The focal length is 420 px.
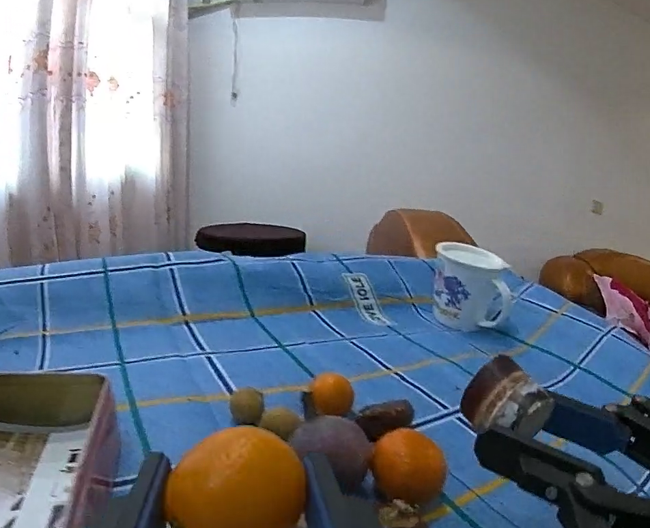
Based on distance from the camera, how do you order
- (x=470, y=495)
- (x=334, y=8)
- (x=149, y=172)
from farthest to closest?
(x=334, y=8) → (x=149, y=172) → (x=470, y=495)

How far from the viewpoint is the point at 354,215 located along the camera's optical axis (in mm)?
2649

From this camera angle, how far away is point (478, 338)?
50.8 cm

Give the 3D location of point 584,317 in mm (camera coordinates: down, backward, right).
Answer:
(48, -491, 361)

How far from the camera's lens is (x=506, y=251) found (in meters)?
2.653

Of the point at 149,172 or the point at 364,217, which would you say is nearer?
the point at 149,172

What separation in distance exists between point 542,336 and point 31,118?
1511mm

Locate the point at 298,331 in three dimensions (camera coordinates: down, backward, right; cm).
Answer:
(7.2, -44.5, -2.9)

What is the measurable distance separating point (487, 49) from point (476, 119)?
1.766 ft

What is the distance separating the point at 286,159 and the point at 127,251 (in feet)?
3.757

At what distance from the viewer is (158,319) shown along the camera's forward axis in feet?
1.374

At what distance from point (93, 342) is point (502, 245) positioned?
8.887 feet

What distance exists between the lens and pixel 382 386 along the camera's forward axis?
0.346 m

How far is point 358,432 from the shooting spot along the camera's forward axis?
211mm

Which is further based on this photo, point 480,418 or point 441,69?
point 441,69

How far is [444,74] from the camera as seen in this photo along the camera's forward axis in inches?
96.73

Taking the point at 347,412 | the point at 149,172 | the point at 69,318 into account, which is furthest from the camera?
the point at 149,172

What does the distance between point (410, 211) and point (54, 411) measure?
1.634 m

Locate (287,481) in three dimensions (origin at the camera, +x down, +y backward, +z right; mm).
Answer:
(53, -92, -8)

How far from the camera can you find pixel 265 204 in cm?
264.9

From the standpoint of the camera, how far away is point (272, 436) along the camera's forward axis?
102mm

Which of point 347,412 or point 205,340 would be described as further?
point 205,340

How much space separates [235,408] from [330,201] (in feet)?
7.964
